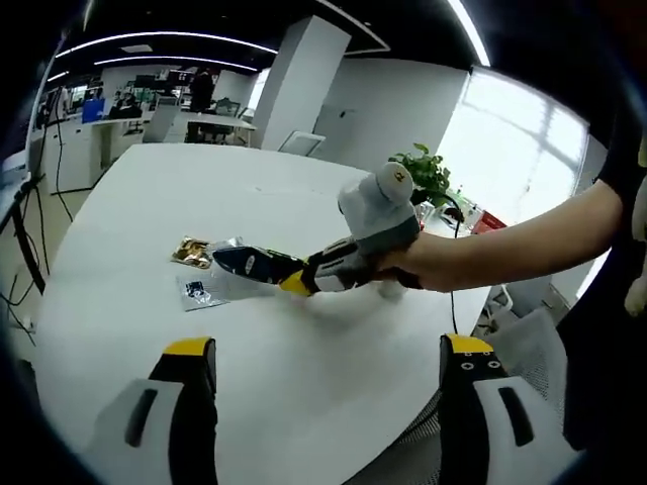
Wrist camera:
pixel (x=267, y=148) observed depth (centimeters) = 267.1
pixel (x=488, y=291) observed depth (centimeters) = 54.8
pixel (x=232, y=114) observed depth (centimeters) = 311.0
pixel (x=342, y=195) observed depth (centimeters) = 20.1
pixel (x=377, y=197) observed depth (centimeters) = 18.0
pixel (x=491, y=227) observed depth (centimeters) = 115.3
